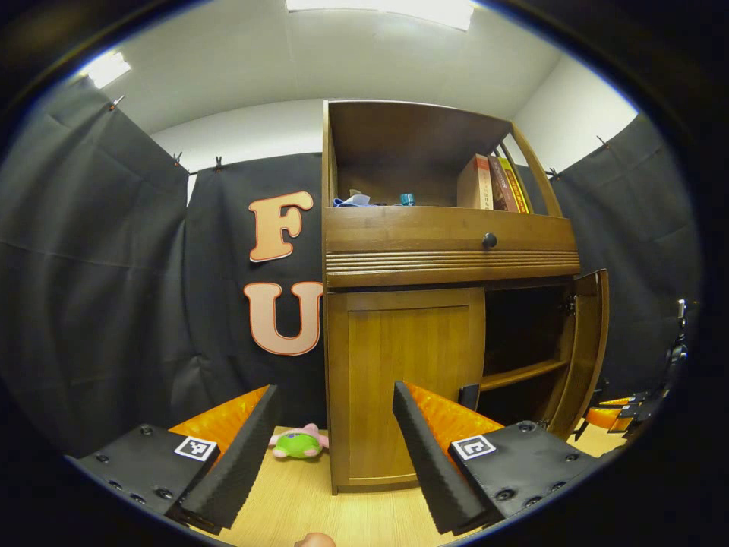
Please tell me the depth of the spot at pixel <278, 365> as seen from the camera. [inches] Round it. 34 inches.
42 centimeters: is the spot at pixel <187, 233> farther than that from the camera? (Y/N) Y.
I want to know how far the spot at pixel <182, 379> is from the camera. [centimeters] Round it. 65 centimeters.
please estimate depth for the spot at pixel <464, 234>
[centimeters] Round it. 41 centimeters.
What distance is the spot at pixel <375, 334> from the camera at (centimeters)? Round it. 38 centimeters.
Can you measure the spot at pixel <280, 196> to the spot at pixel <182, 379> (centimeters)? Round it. 97 centimeters.
